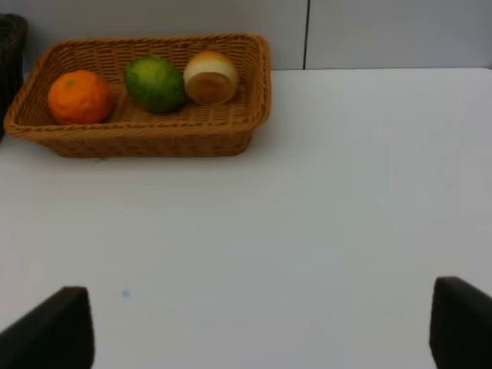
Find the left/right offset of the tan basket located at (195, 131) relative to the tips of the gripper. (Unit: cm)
Approximately 5.6 cm to the left.

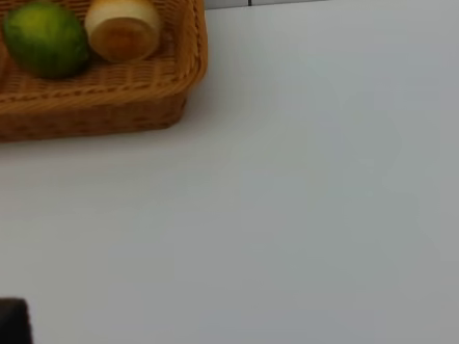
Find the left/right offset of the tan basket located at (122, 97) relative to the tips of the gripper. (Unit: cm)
Approximately 9.5 cm to the left.

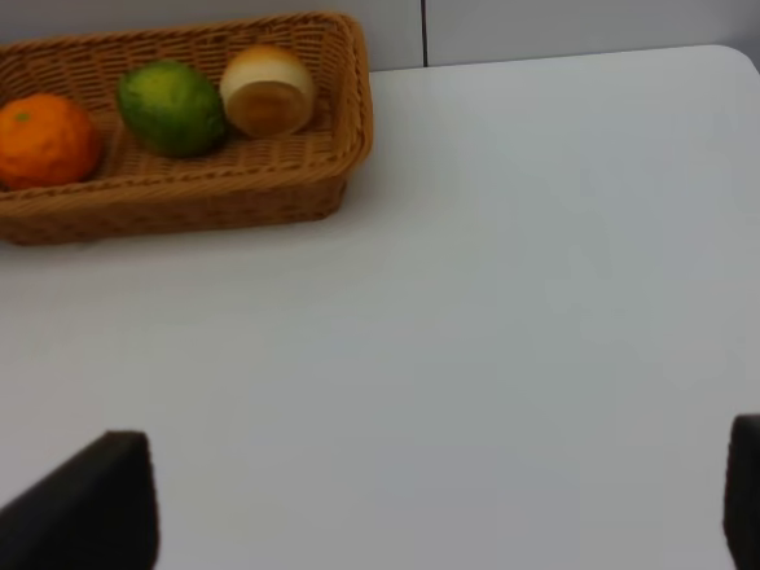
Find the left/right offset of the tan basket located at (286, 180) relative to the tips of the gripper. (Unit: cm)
Approximately 8.2 cm to the left.

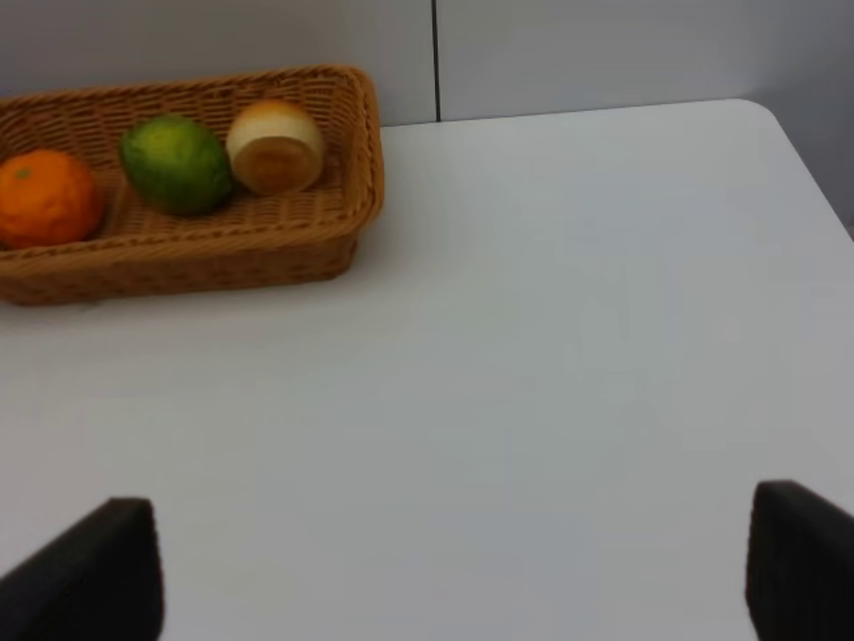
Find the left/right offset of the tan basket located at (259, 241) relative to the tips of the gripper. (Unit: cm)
Approximately 10.3 cm to the left.

